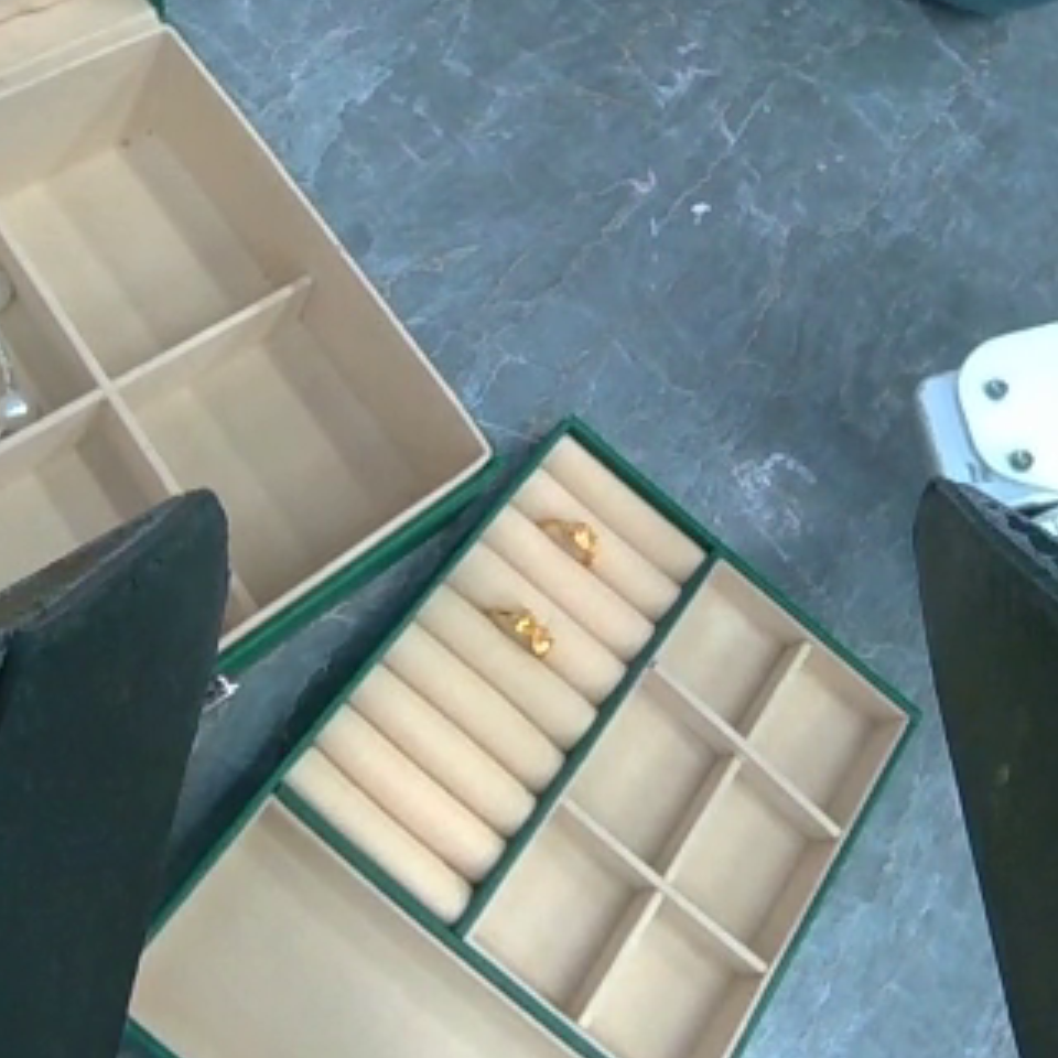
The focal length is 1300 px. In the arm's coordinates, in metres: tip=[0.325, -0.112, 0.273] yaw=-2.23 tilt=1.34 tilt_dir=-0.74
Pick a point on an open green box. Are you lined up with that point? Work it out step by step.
Open green box: pixel (371, 381)
Where the gripper would land if it went straight down: (310, 788)
Offset right in the image ≈ 0.008 m
Offset up in the image ≈ 0.120 m
Image right, in the arm's axes = (cos(yaw), sin(yaw)) = (cos(-2.23), sin(-2.23)) = (-0.612, -0.790)
Image up, in the arm's axes = (-sin(yaw), cos(yaw)) = (0.790, -0.612)
Move = offset right × image right + offset up × image up = 0.008 × (-0.612, -0.790) + 0.120 × (0.790, -0.612) = (0.090, -0.080) m
Target = tip + move = (0.325, -0.112) + (0.090, -0.080) = (0.415, -0.192) m
Distance to move = √(0.090² + (-0.080)²) = 0.120 m
Lined up (within 0.02 m)? 0.120 ≥ 0.02, so no
